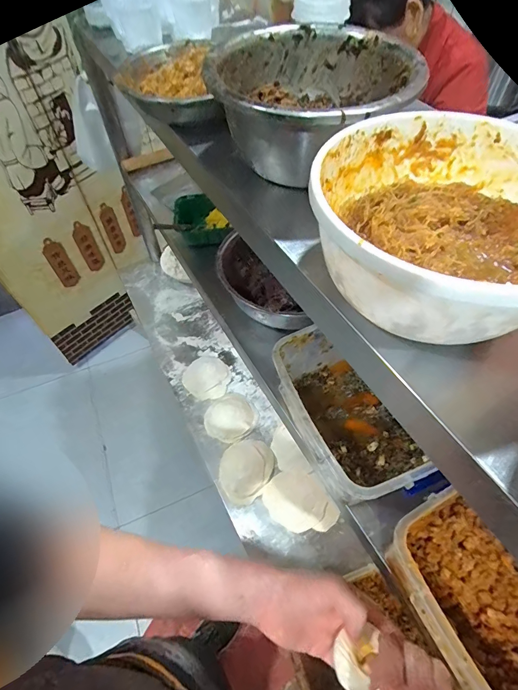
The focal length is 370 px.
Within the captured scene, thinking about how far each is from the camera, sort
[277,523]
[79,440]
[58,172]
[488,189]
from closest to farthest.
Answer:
[488,189], [277,523], [58,172], [79,440]

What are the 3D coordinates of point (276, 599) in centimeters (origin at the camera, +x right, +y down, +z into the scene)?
(1.8, 25.3, 37.1)

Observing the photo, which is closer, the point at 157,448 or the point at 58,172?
the point at 58,172

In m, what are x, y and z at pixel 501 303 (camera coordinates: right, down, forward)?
(0.115, -0.020, 0.176)

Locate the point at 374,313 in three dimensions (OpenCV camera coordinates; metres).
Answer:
(0.070, -0.019, 0.226)

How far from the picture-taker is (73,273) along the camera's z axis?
1176 millimetres

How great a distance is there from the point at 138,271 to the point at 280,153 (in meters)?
0.717

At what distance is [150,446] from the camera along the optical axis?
1.485 m

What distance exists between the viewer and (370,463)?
0.461m

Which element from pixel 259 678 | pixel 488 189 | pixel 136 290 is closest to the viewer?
pixel 488 189

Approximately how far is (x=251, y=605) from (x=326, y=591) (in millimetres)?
76

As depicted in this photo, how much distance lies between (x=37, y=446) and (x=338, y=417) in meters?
1.285

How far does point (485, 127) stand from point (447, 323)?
15.5 cm

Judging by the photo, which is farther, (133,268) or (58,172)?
(133,268)

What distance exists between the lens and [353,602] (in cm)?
36.1

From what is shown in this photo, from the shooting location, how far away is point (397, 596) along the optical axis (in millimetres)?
594

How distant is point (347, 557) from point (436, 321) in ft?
1.988

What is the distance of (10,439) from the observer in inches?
52.76

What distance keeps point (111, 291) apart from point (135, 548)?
1.128m

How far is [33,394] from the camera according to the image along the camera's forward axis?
137.7 centimetres

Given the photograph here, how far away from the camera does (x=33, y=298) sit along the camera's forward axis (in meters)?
1.132

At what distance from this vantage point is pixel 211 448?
0.777m

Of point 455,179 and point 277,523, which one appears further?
point 277,523
